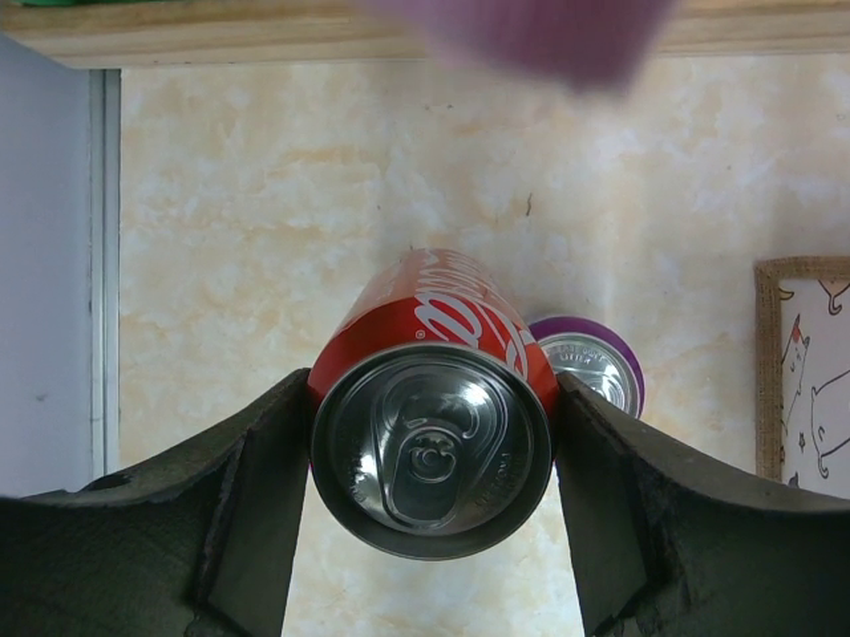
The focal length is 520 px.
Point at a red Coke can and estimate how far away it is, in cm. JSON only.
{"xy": [432, 384], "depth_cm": 11.4}
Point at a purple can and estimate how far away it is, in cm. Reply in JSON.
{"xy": [579, 345], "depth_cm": 21.5}
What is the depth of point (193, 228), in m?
0.355
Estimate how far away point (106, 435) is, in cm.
40.2
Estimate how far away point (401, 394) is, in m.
0.114
